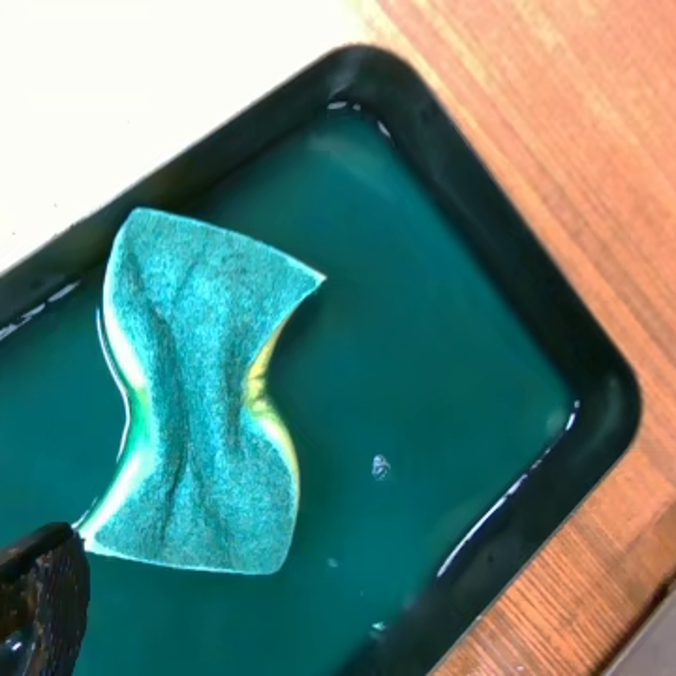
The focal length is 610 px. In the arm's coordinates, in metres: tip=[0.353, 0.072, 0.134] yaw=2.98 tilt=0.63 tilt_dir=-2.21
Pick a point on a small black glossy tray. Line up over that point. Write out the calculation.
Small black glossy tray: at (359, 76)
Spot straight below the gripper: (278, 471)
Error right in the image: about 0.028 m
Error up in the image: about 0.146 m
Image right, in the arm's axes = (cos(yaw), sin(yaw)) = (cos(2.98), sin(2.98)) = (-0.987, 0.161)
Image up, in the arm's axes = (-sin(yaw), cos(yaw)) = (-0.161, -0.987)
Move = error right * image right + error up * image up = 0.028 * (-0.987, 0.161) + 0.146 * (-0.161, -0.987) = (-0.051, -0.140) m
Goal = tip + move = (0.353, 0.072) + (-0.051, -0.140) = (0.302, -0.068) m
Distance to move = sqrt((-0.051)^2 + (-0.140)^2) = 0.149 m
Lined up before moving (within 0.02 m)? 0.149 >= 0.02, so no
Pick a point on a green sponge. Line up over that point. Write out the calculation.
Green sponge: at (205, 290)
Spot straight below the gripper: (278, 471)
Error right in the image: about -0.025 m
Error up in the image: about 0.058 m
Image right, in the arm's axes = (cos(yaw), sin(yaw)) = (cos(2.98), sin(2.98)) = (-0.987, 0.161)
Image up, in the arm's axes = (-sin(yaw), cos(yaw)) = (-0.161, -0.987)
Move = error right * image right + error up * image up = -0.025 * (-0.987, 0.161) + 0.058 * (-0.161, -0.987) = (0.015, -0.061) m
Goal = tip + move = (0.353, 0.072) + (0.015, -0.061) = (0.368, 0.011) m
Distance to move = sqrt(0.015^2 + (-0.061)^2) = 0.063 m
Lined up before moving (within 0.02 m)? 0.063 >= 0.02, so no
